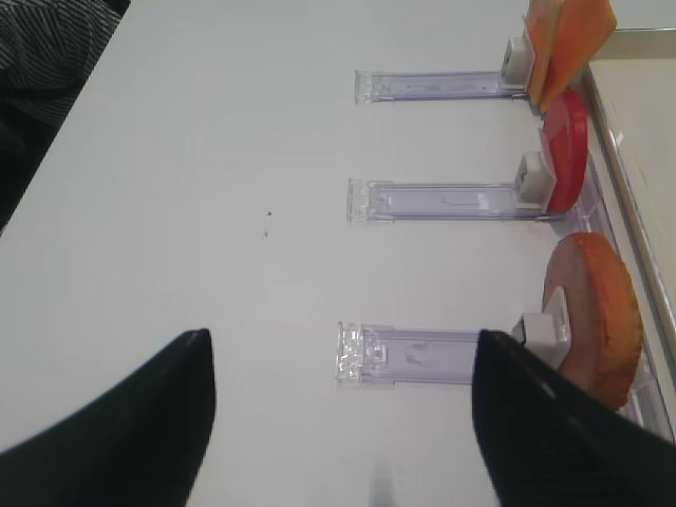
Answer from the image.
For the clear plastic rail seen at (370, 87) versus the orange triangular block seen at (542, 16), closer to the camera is the orange triangular block.
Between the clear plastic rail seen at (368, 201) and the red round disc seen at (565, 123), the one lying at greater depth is the clear plastic rail.
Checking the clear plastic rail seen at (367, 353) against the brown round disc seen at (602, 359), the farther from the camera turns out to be the clear plastic rail.
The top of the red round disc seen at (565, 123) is 7.4cm above the work surface.
